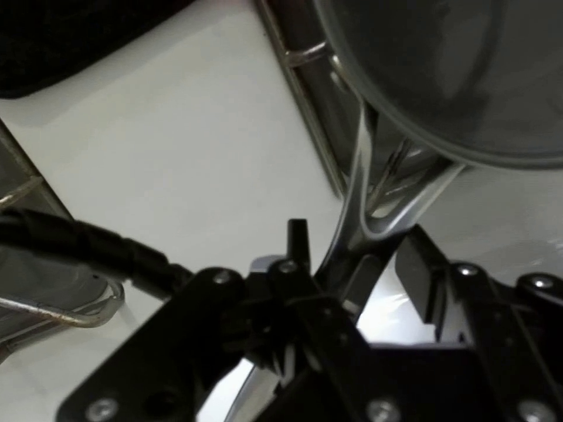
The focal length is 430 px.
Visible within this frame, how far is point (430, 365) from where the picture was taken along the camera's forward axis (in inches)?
3.65

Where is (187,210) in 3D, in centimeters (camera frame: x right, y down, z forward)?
(-6.3, 0.0, 28.7)

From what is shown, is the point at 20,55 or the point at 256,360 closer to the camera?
the point at 256,360

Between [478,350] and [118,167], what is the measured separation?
9.51 inches

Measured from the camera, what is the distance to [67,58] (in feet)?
0.775

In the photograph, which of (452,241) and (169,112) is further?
(452,241)

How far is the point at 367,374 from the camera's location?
0.256ft

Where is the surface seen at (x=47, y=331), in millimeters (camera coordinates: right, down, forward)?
(-180, 93, 330)

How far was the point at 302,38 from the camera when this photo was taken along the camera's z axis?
0.807 feet

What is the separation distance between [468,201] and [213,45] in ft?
0.623

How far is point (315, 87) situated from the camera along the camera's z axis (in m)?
0.258

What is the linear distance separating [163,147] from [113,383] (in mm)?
203

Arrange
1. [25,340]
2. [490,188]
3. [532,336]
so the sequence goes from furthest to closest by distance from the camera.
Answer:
[25,340] > [490,188] > [532,336]

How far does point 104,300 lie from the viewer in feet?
1.051

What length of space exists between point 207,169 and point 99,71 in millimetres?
83

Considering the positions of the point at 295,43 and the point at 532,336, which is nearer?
the point at 532,336

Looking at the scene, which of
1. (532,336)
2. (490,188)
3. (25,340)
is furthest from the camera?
(25,340)

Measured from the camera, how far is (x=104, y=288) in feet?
1.053

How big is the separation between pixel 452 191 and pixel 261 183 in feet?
0.411

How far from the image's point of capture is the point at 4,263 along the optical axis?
32.0 cm

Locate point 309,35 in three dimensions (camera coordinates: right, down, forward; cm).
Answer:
(1.6, -10.0, 24.6)

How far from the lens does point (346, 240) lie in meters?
0.154

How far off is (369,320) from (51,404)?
27.7 centimetres
